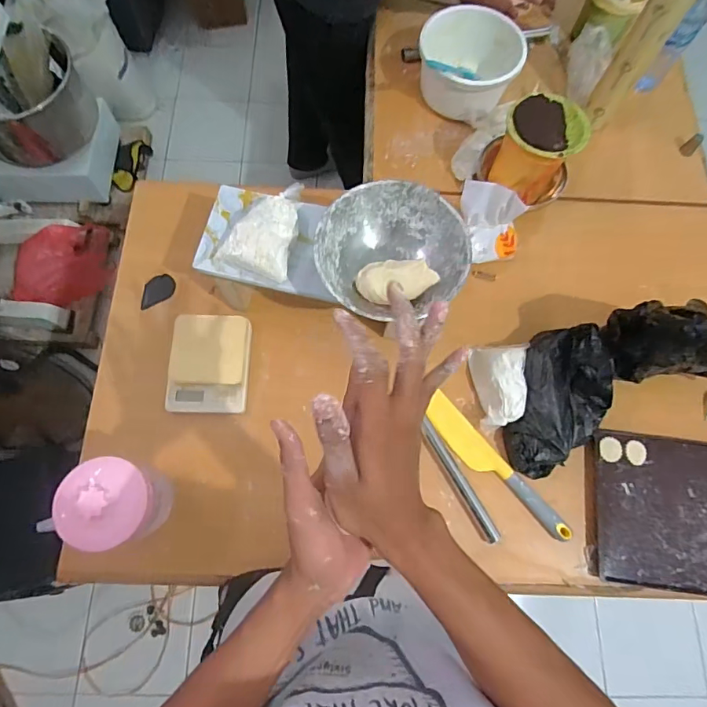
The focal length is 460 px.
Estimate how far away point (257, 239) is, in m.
0.706
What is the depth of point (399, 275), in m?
0.664
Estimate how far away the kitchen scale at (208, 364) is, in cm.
80.2
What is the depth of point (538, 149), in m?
0.801
